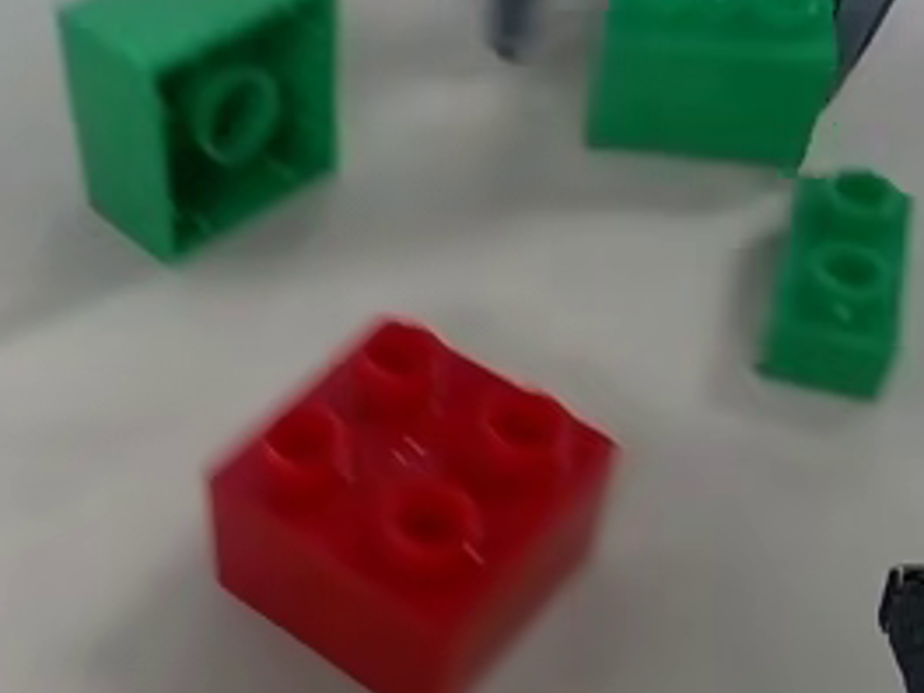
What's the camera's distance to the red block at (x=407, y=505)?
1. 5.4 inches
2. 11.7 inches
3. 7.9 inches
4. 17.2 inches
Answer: 1
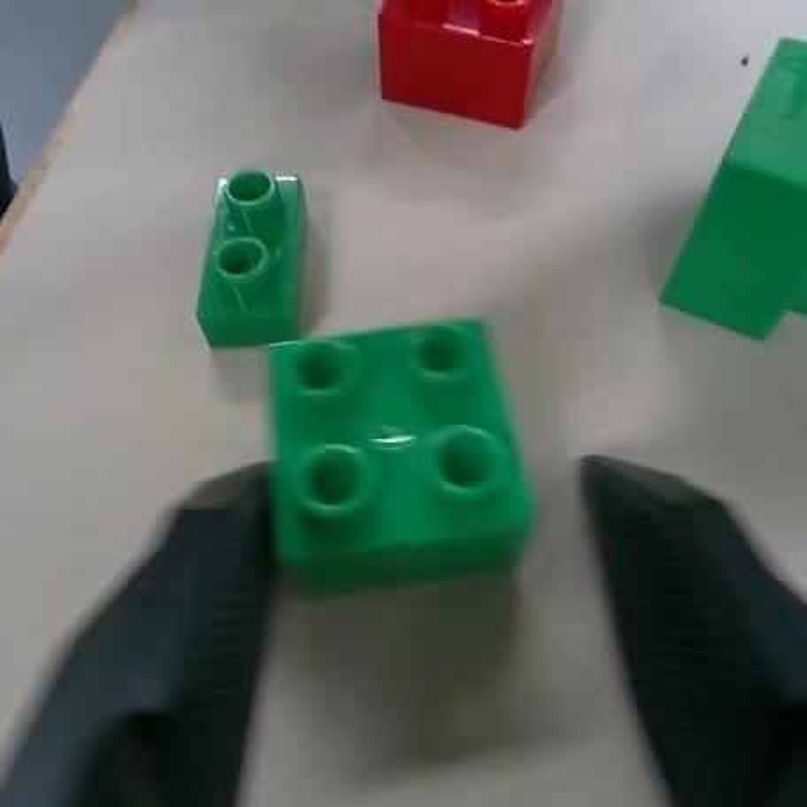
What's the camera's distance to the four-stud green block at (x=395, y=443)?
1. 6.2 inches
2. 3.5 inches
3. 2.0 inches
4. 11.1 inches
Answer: 2
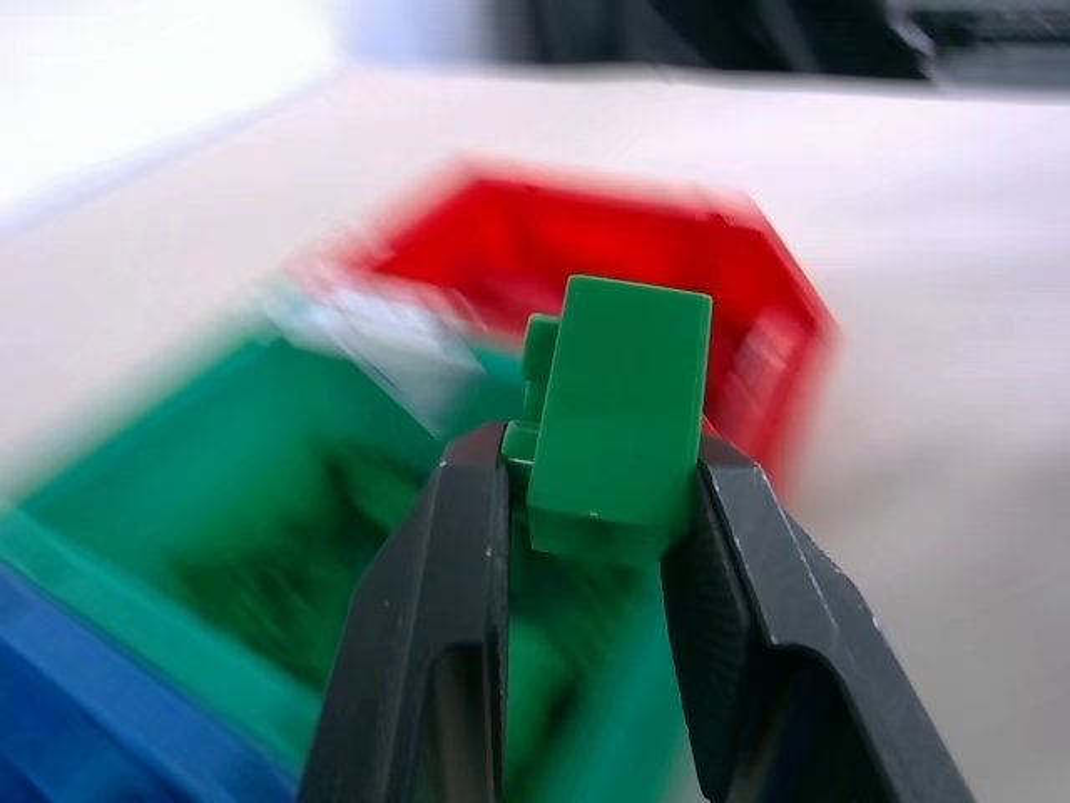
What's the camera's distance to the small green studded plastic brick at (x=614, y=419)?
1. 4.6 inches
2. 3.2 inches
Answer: 2
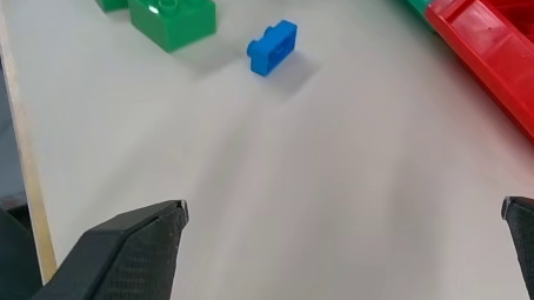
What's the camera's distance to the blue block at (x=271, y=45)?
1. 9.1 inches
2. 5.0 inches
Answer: 1
